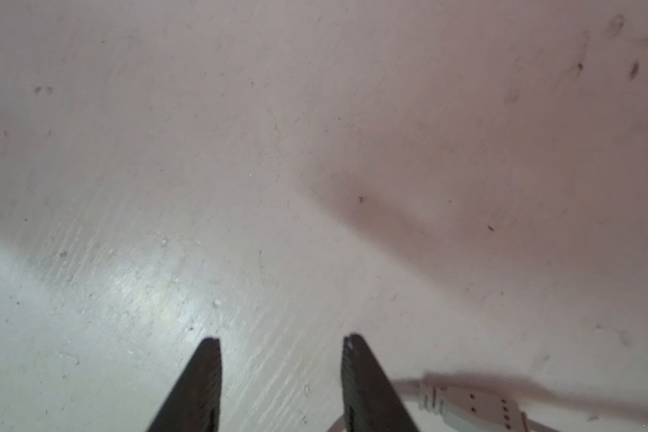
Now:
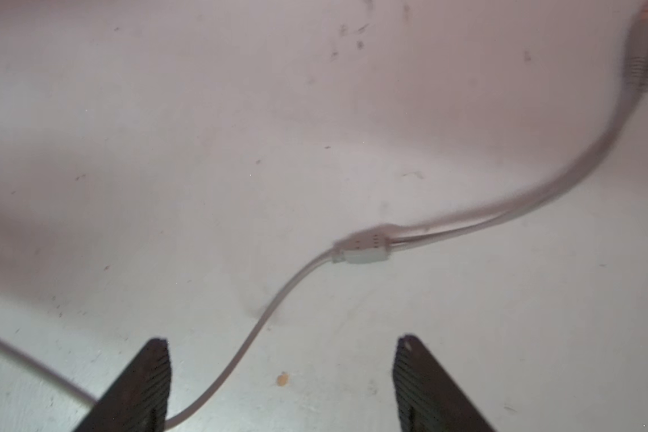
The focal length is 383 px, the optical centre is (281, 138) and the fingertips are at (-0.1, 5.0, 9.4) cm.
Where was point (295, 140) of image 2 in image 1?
[440, 192]
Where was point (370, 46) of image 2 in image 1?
out of view
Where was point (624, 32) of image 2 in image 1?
out of view
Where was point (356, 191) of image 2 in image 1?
[508, 317]
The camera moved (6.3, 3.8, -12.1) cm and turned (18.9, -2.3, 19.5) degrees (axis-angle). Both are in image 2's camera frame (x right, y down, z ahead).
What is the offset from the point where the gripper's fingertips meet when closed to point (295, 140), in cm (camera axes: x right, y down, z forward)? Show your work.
Same point in image 1: (440, 192)
Lens distortion: small
Corrected for the turn = (440, 192) rotated by (-18.9, 2.3, -19.5) degrees = (505, 264)
Parallax in x = 505 - 295 = 210 px
Pixels from centre = 505 - 281 = 224 px
Depth = (focal length · move right - pixels from centre · move ahead) / parallax = (383 · 6.3 - 224 · (-12.1)) / 210 = (2412.9 - (-2710.4)) / 210 = 5123.3 / 210 = 24.4 cm
Right of the camera = (x - centre x) · depth / focal length = (295 - 281) · 24.4 / 383 = 0.9 cm
Down from the camera = (y - centre y) · depth / focal length = (140 - 138) · 24.4 / 383 = 0.1 cm
From the fingertips = (right, down, depth) - fingertips = (0.9, 0.1, 24.4) - (-0.1, 5.0, 9.4) = (1.0, -4.9, 15.0) cm
Is that point where the fingertips would close? no
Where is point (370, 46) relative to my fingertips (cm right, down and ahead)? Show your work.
Same point in image 1: out of view, so can't triangulate
Depth ≈ 24.5 cm
Right of the camera ≈ 5.7 cm
Down from the camera ≈ -5.6 cm
From the fingertips = (right, down, depth) - fingertips = (5.7, -5.6, 24.5) - (-0.1, 5.0, 9.4) = (5.8, -10.6, 15.1) cm
Is that point where the fingertips would close? no
